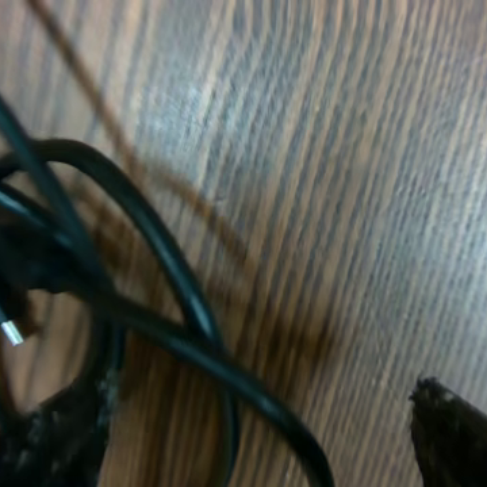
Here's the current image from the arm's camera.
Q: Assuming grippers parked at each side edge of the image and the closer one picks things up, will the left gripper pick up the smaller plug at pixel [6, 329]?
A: Yes.
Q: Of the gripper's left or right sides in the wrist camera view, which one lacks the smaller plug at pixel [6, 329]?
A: Right.
